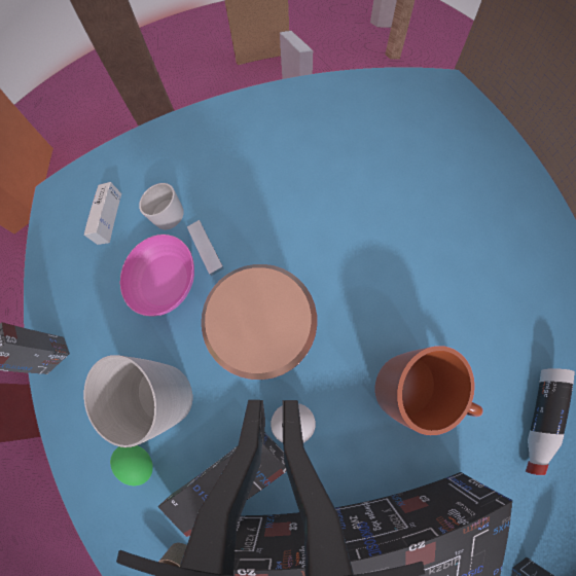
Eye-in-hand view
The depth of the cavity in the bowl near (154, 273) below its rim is 2.2 cm.
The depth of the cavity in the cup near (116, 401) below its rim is 8.4 cm.
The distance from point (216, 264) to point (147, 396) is 16.1 cm.
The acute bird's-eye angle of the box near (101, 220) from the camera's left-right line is 88 degrees.
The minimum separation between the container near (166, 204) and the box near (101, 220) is 6.4 cm.
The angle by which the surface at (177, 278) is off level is 0 degrees.
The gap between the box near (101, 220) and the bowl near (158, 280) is 6.4 cm.
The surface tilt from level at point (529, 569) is 90 degrees.
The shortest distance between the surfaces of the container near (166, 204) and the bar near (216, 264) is 1.8 cm.
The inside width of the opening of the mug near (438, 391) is 6.4 cm.
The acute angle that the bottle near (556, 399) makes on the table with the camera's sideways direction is 73 degrees.
